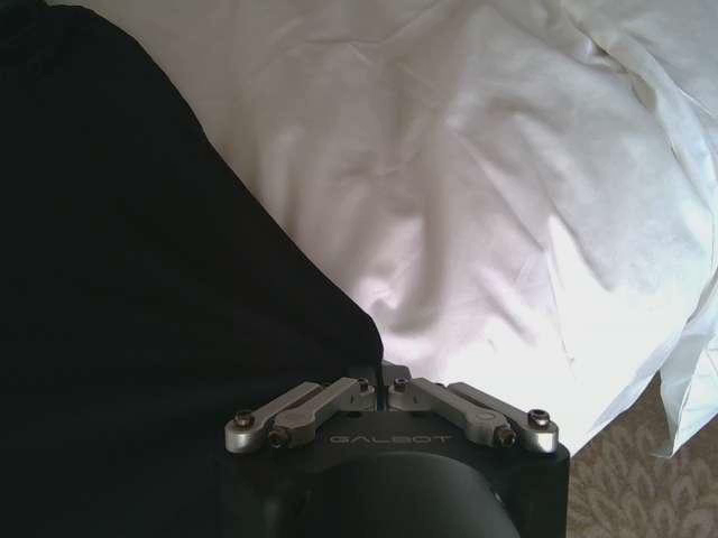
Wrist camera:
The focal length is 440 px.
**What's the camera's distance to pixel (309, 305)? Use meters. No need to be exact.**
0.27 m

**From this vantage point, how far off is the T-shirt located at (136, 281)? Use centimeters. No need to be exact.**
28 cm

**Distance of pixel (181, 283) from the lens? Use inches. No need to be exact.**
11 in

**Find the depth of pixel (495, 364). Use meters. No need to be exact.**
0.27 m

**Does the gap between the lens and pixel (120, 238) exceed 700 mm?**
no

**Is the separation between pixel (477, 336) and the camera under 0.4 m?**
yes

